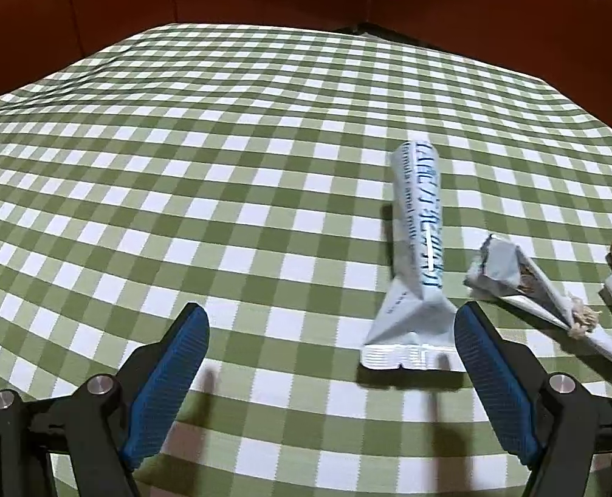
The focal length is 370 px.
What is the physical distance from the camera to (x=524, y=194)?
7.83 inches

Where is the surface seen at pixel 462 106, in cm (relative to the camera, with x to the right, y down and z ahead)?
(13.2, -11.9, 28.1)

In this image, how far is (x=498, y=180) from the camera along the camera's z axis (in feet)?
0.675

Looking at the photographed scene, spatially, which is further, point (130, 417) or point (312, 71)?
point (312, 71)

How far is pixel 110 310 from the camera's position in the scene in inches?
6.05

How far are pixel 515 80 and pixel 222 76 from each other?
0.307m

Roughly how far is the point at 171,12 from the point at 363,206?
3.754 ft

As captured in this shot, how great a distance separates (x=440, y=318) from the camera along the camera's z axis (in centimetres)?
12.9

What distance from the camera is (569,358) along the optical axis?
0.135m

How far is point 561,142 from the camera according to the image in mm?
241

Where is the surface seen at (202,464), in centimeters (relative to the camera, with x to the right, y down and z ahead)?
(-3.9, 7.9, 11.7)

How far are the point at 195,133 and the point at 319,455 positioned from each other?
0.200 meters

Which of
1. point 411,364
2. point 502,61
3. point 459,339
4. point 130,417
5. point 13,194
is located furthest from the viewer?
point 502,61

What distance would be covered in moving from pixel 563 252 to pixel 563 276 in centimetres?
1.8

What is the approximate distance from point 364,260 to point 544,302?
3.38 inches

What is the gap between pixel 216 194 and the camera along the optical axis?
19.7cm

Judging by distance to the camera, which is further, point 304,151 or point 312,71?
point 312,71

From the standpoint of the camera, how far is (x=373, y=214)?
0.189 metres

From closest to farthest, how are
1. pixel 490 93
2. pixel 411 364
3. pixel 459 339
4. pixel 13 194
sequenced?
1. pixel 459 339
2. pixel 411 364
3. pixel 13 194
4. pixel 490 93

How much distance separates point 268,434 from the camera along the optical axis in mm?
125

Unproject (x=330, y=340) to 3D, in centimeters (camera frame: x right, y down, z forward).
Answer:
(0.9, 3.7, 14.8)

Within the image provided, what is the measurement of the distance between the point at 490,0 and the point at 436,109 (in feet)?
4.817

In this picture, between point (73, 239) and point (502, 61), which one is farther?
point (502, 61)
